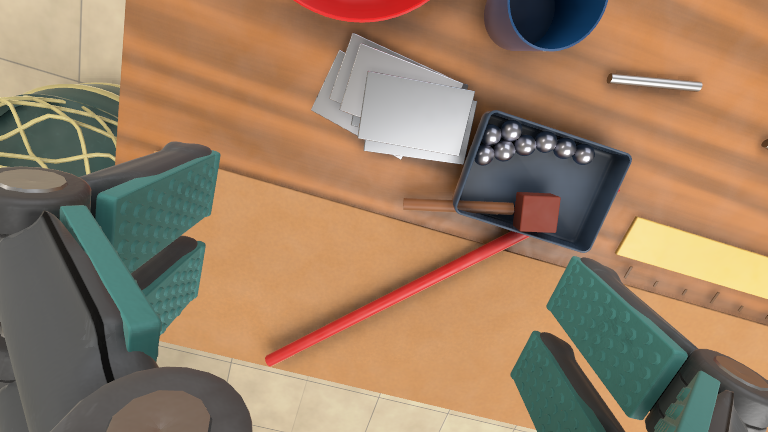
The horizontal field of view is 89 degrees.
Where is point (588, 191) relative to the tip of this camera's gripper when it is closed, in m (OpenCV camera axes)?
(0.265, -0.051, 0.376)

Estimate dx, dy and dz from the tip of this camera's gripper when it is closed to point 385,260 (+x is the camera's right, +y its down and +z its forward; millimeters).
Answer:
(3, 44, 426)

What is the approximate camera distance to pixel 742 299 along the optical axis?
0.585 metres

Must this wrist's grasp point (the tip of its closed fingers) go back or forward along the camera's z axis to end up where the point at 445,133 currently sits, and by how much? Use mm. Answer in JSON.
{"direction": "forward", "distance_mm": 352}

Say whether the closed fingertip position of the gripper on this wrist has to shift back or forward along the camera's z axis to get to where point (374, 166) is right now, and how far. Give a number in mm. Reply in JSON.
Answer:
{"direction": "forward", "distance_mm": 384}

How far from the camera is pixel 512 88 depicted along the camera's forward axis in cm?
47.8

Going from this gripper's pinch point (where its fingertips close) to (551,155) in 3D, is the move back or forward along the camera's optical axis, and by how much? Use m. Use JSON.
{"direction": "forward", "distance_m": 0.367}

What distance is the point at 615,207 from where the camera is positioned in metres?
0.533

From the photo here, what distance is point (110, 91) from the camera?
1052mm

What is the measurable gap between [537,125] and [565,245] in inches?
6.04

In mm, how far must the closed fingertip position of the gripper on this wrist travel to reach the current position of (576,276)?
61

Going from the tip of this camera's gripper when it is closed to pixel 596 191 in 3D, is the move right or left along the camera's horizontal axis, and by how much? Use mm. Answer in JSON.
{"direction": "right", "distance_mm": 275}

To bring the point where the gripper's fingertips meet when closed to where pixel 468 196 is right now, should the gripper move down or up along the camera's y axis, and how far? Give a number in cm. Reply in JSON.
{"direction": "up", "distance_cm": 4.5}

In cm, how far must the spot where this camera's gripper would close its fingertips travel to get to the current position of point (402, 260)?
42.9

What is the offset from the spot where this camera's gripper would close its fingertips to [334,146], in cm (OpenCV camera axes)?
(-6.3, -10.9, 37.5)

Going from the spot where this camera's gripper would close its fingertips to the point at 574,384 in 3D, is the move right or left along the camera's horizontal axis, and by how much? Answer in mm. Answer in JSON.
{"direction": "right", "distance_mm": 56}

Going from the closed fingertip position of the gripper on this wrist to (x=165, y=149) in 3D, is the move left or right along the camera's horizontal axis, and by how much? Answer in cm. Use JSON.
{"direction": "left", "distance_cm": 5.6}

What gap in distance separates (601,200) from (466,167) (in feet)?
0.582

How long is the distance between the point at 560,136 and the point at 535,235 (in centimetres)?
12.7

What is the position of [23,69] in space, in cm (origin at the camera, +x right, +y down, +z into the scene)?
(-105.7, -43.0, 114.2)
